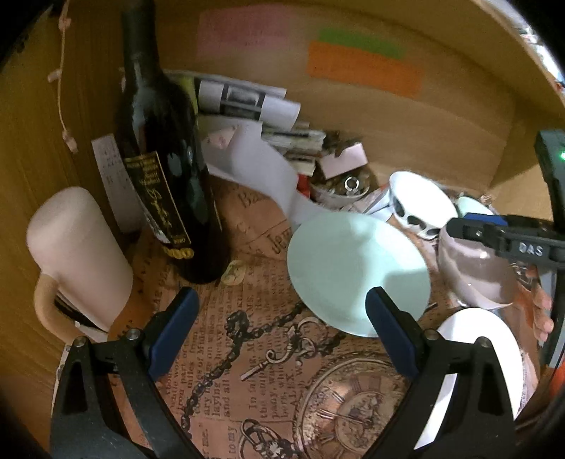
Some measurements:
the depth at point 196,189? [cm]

17.2 centimeters

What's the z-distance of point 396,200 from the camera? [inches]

11.8 inches

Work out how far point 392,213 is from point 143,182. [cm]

34.9 centimeters

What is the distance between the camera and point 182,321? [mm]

86 millimeters

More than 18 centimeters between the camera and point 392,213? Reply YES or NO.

YES

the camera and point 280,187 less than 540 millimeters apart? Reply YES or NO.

YES

